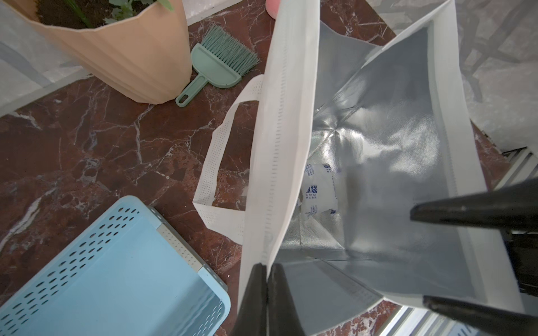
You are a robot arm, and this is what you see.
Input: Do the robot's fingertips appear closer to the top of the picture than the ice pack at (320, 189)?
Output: No
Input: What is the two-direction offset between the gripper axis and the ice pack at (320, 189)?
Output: Right: 10.0 centimeters and down: 10.9 centimeters
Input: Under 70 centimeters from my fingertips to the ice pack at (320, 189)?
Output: Yes
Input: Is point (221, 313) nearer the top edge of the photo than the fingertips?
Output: No
